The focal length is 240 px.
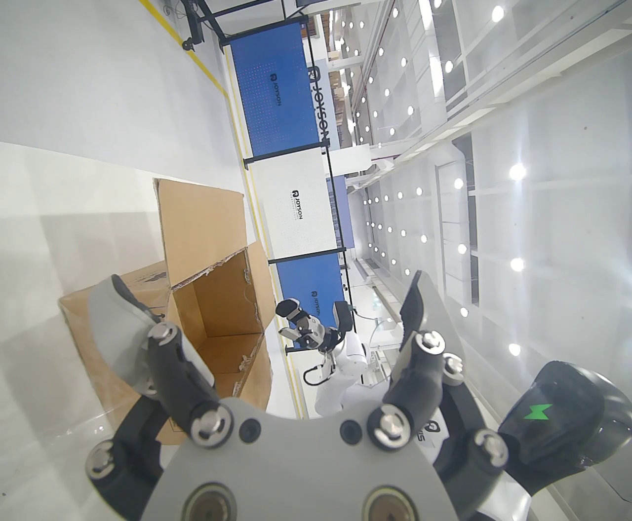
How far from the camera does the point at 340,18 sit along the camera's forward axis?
19.732 feet

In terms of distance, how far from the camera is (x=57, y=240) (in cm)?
28.8

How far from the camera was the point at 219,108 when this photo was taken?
7.828 feet

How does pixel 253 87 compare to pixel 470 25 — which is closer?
pixel 253 87

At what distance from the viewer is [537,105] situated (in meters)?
2.889

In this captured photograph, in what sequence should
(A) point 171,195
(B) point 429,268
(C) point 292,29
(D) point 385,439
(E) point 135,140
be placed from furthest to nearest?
(B) point 429,268, (C) point 292,29, (E) point 135,140, (A) point 171,195, (D) point 385,439

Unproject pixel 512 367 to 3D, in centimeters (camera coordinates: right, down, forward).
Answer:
(392.1, 191.4, 415.7)

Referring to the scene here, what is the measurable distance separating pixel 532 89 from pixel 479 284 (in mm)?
3475

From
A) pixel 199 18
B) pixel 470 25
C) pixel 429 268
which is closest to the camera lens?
pixel 199 18

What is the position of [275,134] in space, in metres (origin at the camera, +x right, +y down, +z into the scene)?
(-0.291, -1.438, 2.573)

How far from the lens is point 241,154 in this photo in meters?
2.834

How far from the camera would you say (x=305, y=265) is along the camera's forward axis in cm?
280.3

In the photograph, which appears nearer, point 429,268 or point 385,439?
point 385,439

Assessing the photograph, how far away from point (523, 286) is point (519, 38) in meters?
3.617

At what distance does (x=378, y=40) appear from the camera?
18.069 feet

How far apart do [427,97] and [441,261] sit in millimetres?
3627

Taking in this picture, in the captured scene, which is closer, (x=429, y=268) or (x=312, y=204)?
(x=312, y=204)

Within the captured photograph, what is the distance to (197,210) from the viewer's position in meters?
0.308

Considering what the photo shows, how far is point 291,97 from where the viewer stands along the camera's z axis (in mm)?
2395

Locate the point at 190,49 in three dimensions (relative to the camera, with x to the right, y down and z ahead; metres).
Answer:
(-0.914, -1.769, 1.821)

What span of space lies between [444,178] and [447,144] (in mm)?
737

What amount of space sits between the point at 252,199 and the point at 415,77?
16.417 ft

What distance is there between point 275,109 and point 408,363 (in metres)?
2.932
